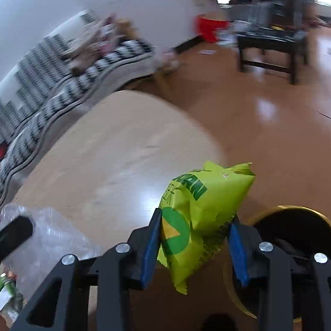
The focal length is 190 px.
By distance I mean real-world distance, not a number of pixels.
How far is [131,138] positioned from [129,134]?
0.054 feet

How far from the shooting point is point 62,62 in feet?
3.62

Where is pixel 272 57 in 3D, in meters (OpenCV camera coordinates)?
(0.798, -0.869, 1.104)

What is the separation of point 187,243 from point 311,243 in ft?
1.46

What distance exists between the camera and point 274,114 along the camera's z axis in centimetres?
79.2

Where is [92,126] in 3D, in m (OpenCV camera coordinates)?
(-0.202, -0.104, 0.476)

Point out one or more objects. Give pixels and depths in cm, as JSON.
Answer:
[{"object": "round gold-rimmed bin", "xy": [300, 229], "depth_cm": 34.7}, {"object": "yellow-green snack bag", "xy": [197, 220], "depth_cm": 9.4}]

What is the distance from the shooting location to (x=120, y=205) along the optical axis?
26.7 centimetres

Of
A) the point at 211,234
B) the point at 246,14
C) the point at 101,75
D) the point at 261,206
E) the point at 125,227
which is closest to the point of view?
the point at 211,234

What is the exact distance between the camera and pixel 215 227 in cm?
9.6

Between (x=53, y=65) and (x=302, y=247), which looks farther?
(x=53, y=65)

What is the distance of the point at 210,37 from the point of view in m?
1.65

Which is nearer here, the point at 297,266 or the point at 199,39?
the point at 297,266

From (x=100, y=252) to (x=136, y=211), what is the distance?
8.2 centimetres

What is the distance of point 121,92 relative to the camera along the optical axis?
0.53 meters

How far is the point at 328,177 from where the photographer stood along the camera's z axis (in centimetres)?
50.8

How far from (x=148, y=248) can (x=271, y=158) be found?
0.74m

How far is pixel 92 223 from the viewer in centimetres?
27.2
